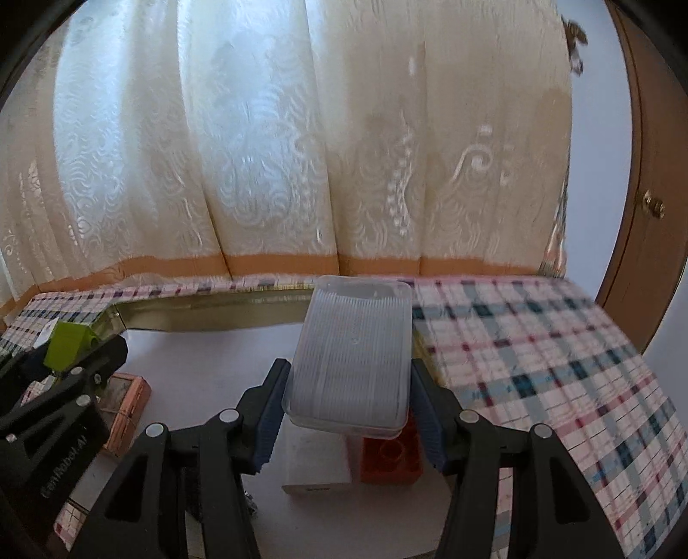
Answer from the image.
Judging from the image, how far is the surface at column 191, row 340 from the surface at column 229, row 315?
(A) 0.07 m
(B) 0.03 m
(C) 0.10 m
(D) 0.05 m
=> (D) 0.05 m
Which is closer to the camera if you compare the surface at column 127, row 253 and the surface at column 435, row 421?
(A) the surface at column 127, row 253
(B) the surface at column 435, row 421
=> (B) the surface at column 435, row 421
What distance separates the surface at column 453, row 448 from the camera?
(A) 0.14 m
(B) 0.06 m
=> (B) 0.06 m
